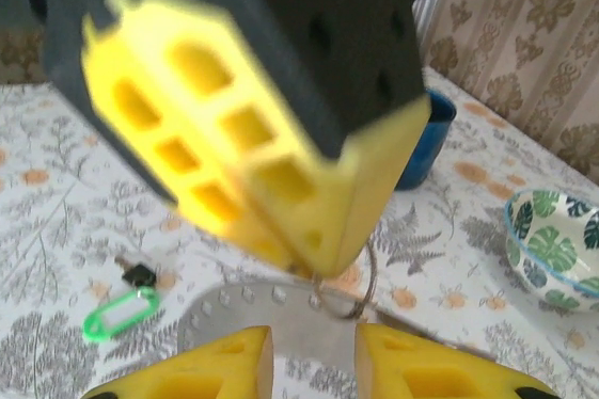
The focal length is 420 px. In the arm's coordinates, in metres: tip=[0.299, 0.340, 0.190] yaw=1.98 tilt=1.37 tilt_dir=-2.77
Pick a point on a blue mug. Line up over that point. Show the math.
Blue mug: pixel (431, 144)
Spot straight below the gripper: (314, 345)
Offset right in the image ≈ 0.139 m
Offset up in the image ≈ 0.287 m
Image right, in the arm's axes = (cos(yaw), sin(yaw)) = (cos(1.98), sin(1.98)) = (-0.398, 0.917)
Image up, in the arm's axes = (-sin(yaw), cos(yaw)) = (-0.917, -0.398)
Move = offset right * image right + offset up * image up = 0.139 * (-0.398, 0.917) + 0.287 * (-0.917, -0.398) = (-0.319, 0.013) m
Goal = tip + move = (0.299, 0.340) + (-0.319, 0.013) = (-0.020, 0.353) m
Length of the move = sqrt((-0.319)^2 + 0.013^2) = 0.319 m
Lined up before moving (within 0.02 m)? 0.319 >= 0.02, so no
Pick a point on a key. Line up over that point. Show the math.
Key: pixel (122, 313)
Spot straight below the gripper: (314, 345)
Offset right in the image ≈ -0.096 m
Offset up in the image ≈ 0.117 m
Image right, in the arm's axes = (cos(yaw), sin(yaw)) = (cos(1.98), sin(1.98)) = (-0.398, 0.917)
Image up, in the arm's axes = (-sin(yaw), cos(yaw)) = (-0.917, -0.398)
Move = offset right * image right + offset up * image up = -0.096 * (-0.398, 0.917) + 0.117 * (-0.917, -0.398) = (-0.069, -0.135) m
Goal = tip + move = (0.299, 0.340) + (-0.069, -0.135) = (0.230, 0.205) m
Length of the move = sqrt((-0.069)^2 + (-0.135)^2) = 0.152 m
Lined up before moving (within 0.02 m)? 0.152 >= 0.02, so no
